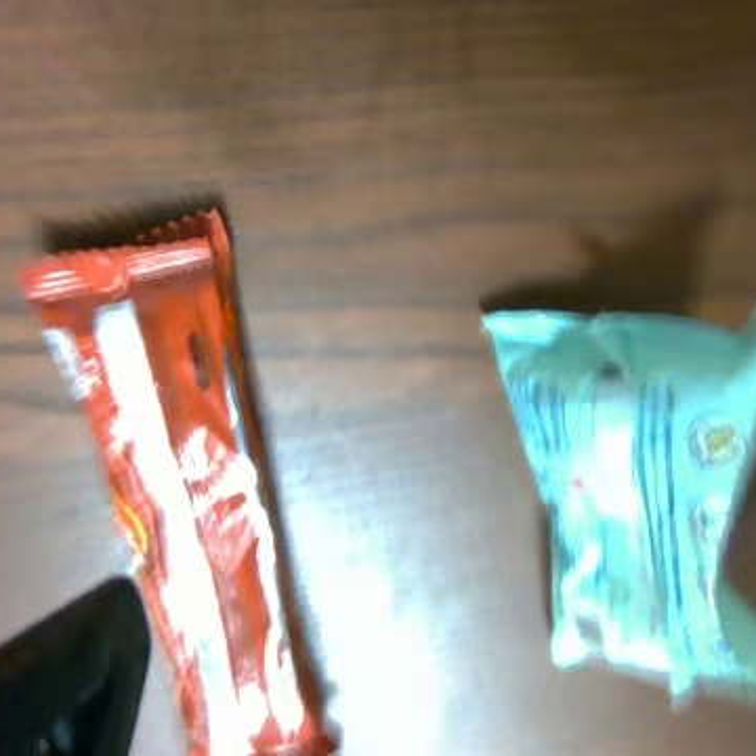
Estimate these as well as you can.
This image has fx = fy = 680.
Operator: If you walked around to the far side and faced the camera, would the teal packet located at x=639, y=389 be on your right or left relative to the snack wrapper located at x=135, y=305?
Options: left | right
Robot: left
Operator: Sweeping the snack wrapper located at x=135, y=305 closer to the teal packet located at x=639, y=389: fingers go on which side of the snack wrapper located at x=135, y=305, left or right, in the camera view?
Options: left | right
Robot: left
